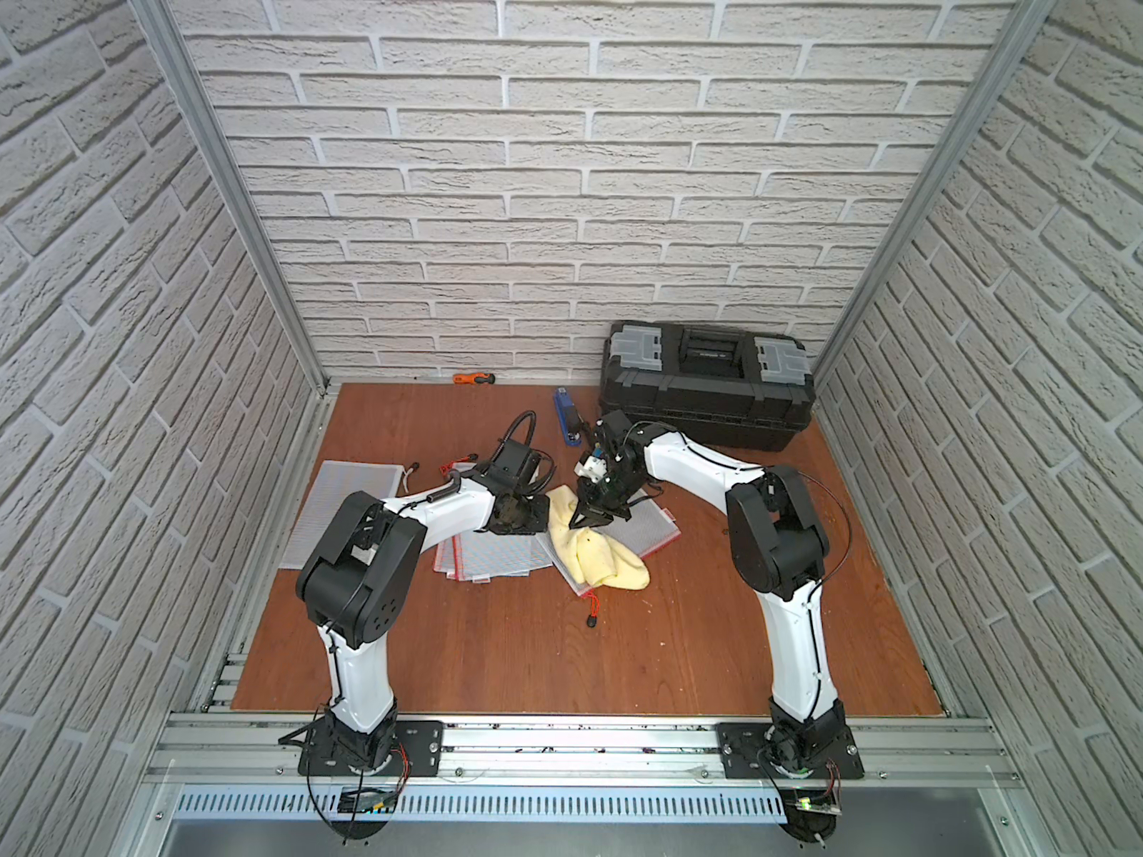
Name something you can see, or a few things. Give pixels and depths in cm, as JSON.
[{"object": "orange black utility knife", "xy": [459, 376], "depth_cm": 124.3}, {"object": "aluminium front rail", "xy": [513, 754], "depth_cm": 76.6}, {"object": "blue tool", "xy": [573, 421], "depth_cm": 108.1}]
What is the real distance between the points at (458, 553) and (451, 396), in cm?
40.6
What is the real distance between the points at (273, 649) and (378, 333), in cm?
66.6
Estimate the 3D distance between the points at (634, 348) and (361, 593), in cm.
73.9
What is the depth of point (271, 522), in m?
1.045
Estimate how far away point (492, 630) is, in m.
0.869
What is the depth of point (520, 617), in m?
0.884
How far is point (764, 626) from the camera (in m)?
0.652
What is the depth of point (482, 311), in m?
1.124
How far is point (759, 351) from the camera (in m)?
1.044
